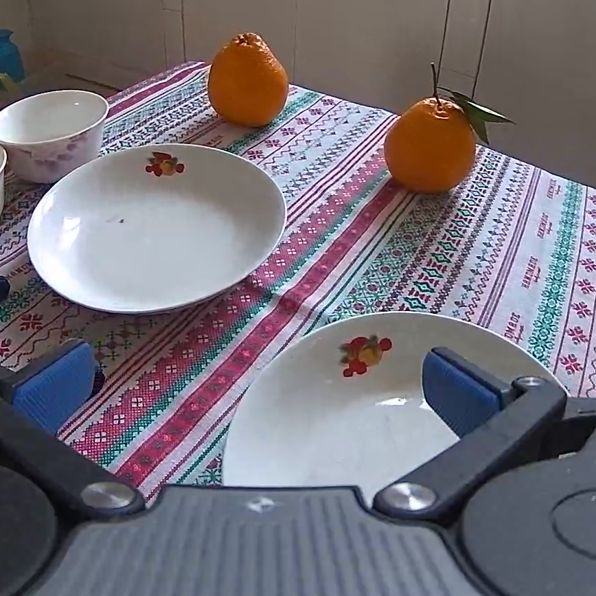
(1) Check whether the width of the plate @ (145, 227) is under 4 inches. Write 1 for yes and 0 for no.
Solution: 0
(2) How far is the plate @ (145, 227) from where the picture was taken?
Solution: 0.385 meters
